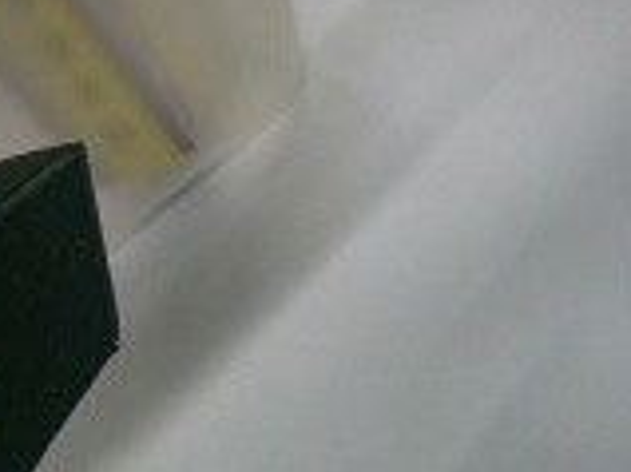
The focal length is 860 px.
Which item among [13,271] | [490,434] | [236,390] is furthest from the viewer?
[236,390]

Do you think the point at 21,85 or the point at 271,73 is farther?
the point at 271,73

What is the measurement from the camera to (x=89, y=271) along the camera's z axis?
0.083m

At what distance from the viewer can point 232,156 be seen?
20.9 centimetres

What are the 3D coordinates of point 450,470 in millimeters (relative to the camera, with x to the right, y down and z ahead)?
(24, 41, 151)

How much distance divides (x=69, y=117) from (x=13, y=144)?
11 mm

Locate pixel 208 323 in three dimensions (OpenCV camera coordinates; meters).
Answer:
(-0.021, 0.018, 0.184)

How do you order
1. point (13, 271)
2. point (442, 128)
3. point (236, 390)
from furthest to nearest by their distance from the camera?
point (442, 128) > point (236, 390) > point (13, 271)

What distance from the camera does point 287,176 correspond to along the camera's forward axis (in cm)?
20.2

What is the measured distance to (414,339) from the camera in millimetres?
168

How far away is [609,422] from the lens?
5.79 inches

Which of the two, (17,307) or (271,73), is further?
(271,73)

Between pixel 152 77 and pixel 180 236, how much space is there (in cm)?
3.9

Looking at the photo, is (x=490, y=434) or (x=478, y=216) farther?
(x=478, y=216)

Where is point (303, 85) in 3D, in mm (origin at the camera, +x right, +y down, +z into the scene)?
(-2, -38, 219)

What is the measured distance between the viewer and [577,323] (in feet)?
0.525

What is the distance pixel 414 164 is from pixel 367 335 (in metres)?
0.044

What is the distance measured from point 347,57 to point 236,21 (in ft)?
0.146

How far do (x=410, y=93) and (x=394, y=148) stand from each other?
1.8cm

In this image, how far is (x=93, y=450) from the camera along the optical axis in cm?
17.4

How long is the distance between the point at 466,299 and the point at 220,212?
0.062 m

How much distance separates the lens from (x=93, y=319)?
84mm

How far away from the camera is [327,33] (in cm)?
22.8
